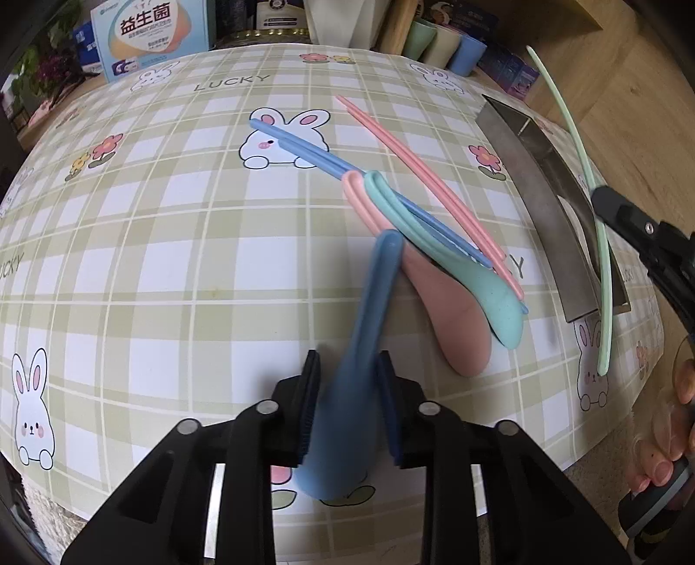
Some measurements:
**Find a teal spoon. Give the pixel, then the depth in cm.**
(495, 300), 14.2 centimeters

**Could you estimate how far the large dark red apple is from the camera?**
I'd need a view that shows the large dark red apple, and this one doesn't.

**Give a pixel on a blue spoon, and its distance along the optical axis in cm.**
(369, 313), 13.8 centimeters

**Are the camera and the pink spoon less than 30 centimeters apart? Yes or no?**
yes

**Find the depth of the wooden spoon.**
The camera can't see the wooden spoon from here.

